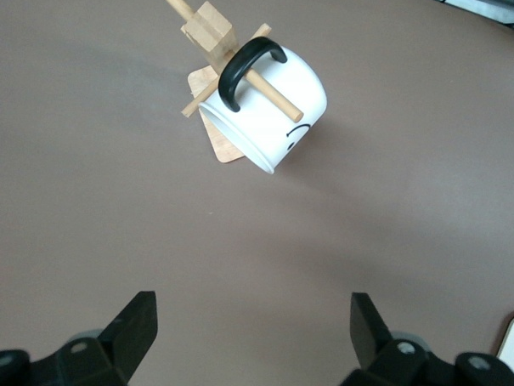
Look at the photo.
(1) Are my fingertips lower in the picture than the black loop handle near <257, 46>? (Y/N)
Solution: Y.
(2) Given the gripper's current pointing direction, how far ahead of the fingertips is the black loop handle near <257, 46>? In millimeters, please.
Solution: The black loop handle near <257, 46> is 93 mm ahead.
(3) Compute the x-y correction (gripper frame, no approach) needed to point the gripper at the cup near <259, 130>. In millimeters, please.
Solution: In the gripper's frame, pointing the fingers straight at the cup near <259, 130> calls for a shift of 2 mm left and 98 mm up.
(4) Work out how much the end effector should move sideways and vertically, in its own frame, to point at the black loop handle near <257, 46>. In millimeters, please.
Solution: The alignment correction needed for the black loop handle near <257, 46> in gripper coordinates is 2 mm left and 158 mm up.
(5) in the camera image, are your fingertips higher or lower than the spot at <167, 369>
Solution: In the camera image, the fingertips appear higher than the spot at <167, 369>.
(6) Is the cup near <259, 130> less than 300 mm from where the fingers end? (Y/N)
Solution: Y
